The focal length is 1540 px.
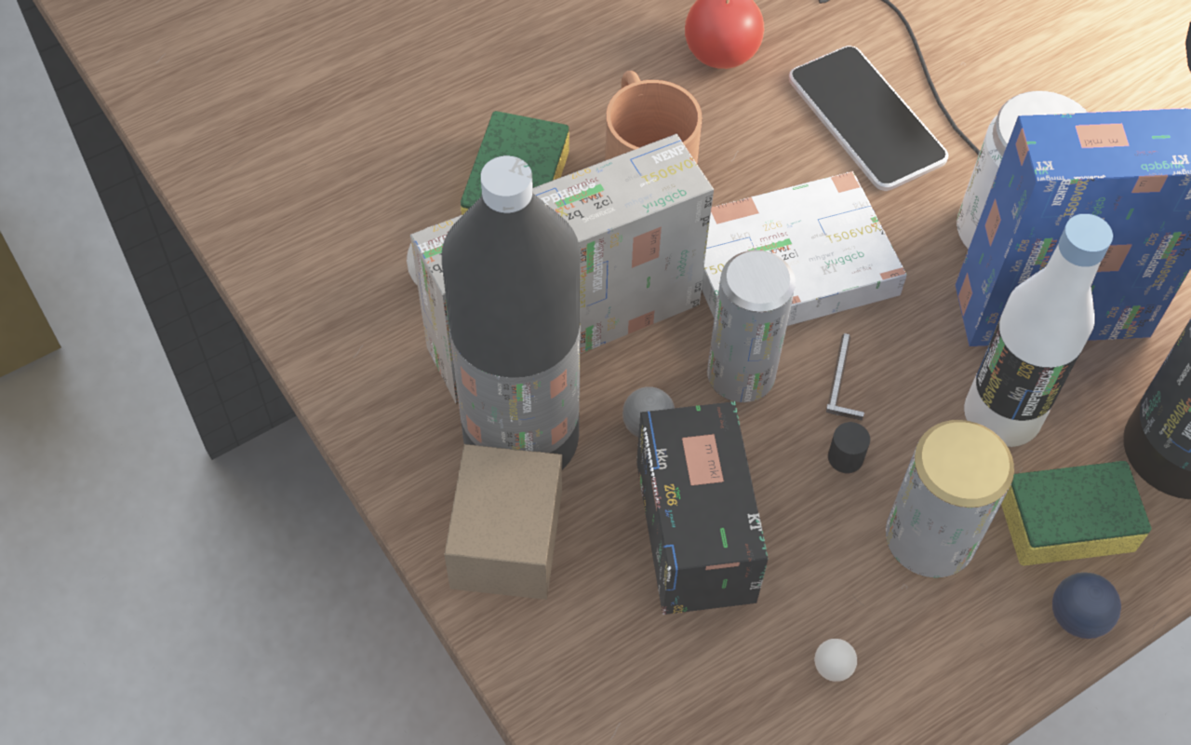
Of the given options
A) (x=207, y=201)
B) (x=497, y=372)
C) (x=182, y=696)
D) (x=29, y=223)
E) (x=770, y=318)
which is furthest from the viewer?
(x=29, y=223)

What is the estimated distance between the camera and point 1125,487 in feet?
3.656

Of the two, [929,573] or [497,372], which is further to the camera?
[929,573]

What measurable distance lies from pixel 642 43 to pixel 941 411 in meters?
0.441

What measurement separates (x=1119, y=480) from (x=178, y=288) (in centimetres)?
119.5

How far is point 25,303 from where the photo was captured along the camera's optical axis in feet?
7.209

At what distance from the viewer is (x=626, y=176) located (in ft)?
3.657

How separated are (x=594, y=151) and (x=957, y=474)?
0.460m

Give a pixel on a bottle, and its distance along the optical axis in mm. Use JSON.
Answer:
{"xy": [1039, 336], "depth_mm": 1053}

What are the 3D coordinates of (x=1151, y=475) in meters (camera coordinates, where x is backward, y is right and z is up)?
(-1.149, 0.414, -0.077)

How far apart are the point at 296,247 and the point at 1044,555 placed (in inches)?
24.89

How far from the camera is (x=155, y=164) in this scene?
130.5 cm

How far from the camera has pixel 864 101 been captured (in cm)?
134.1

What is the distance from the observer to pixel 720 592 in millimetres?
1077

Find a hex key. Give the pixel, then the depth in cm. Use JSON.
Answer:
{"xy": [838, 383], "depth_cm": 119.3}

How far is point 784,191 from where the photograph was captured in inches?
49.65

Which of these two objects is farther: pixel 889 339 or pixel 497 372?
pixel 889 339

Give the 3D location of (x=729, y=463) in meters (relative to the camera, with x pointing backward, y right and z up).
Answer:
(-1.075, 0.093, -0.063)

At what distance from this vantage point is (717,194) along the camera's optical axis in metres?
1.296
